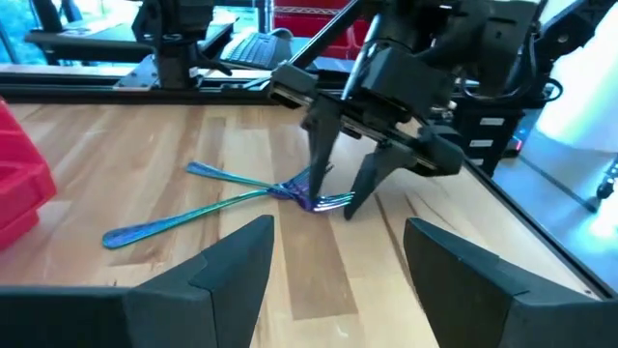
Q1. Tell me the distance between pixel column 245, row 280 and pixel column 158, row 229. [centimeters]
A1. 22.0 centimeters

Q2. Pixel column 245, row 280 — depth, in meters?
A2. 0.073 meters

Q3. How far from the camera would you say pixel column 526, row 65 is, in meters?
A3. 0.521 meters

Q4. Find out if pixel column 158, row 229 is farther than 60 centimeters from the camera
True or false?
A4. false

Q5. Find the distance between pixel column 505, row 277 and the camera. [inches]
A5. 2.5 inches

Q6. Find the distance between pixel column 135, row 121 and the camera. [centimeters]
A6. 41.6 centimeters

